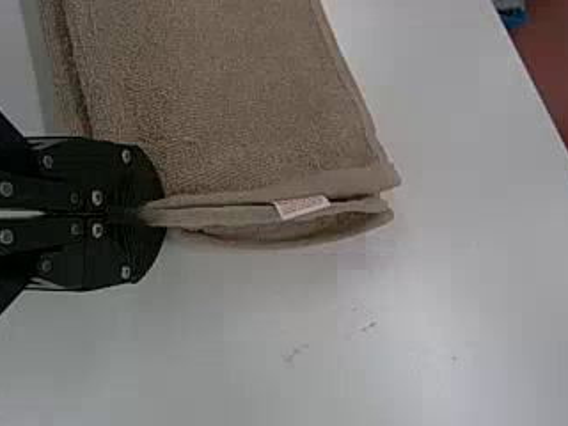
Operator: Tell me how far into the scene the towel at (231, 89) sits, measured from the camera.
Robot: Approximately 23.4cm.
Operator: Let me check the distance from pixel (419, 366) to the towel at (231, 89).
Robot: Approximately 20.6cm.
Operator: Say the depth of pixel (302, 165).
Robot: Approximately 23.3cm.
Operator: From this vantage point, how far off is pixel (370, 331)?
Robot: Approximately 23.3cm.
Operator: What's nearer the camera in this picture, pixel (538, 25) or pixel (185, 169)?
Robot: Pixel (185, 169).
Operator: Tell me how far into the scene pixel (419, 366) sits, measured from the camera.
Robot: Approximately 23.7cm.
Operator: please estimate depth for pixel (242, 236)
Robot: Approximately 21.6cm.
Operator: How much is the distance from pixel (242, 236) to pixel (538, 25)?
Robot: Approximately 244.0cm.
